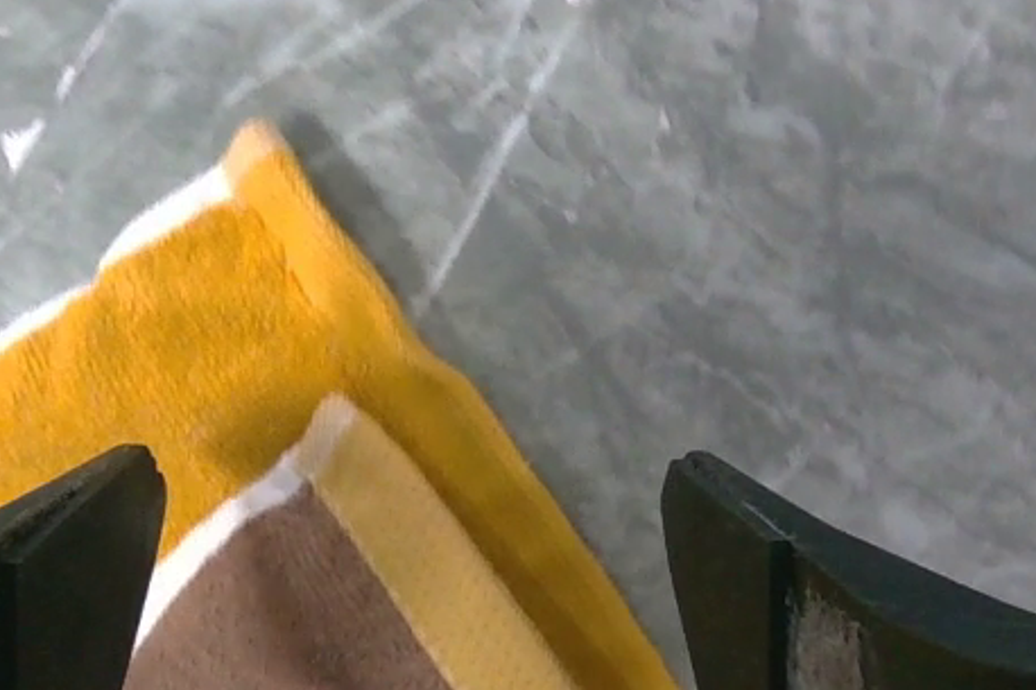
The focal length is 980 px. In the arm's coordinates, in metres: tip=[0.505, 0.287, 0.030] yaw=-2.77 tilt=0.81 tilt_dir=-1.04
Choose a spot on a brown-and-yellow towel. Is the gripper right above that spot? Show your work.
Brown-and-yellow towel: at (234, 322)
Going straight down, the gripper lands at: (431, 454)
Gap right in the image ≈ -0.034 m
Gap up in the image ≈ 0.022 m
Image right, in the arm's axes = (cos(yaw), sin(yaw)) = (cos(-2.77), sin(-2.77)) = (-0.932, -0.363)
Image up, in the arm's axes = (-sin(yaw), cos(yaw)) = (0.363, -0.932)
Move = gap right × image right + gap up × image up = -0.034 × (-0.932, -0.363) + 0.022 × (0.363, -0.932) = (0.040, -0.008) m
Target = tip + move = (0.505, 0.287) + (0.040, -0.008) = (0.545, 0.279) m
Distance to move = √(0.040² + (-0.008)²) = 0.041 m
Lined up (within 0.02 m)? 0.041 ≥ 0.02, so no
